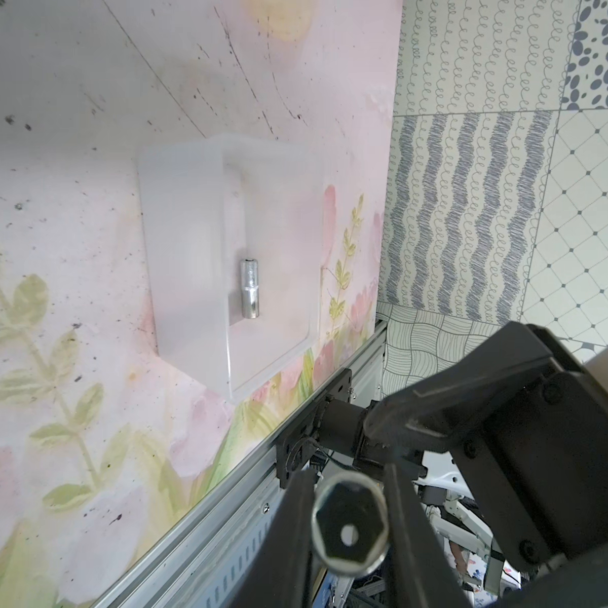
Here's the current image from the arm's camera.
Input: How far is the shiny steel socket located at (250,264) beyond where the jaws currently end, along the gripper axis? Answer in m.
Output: ~0.208 m.
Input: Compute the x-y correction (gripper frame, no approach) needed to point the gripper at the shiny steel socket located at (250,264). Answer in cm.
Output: Left by 8.2 cm, down by 2.0 cm.
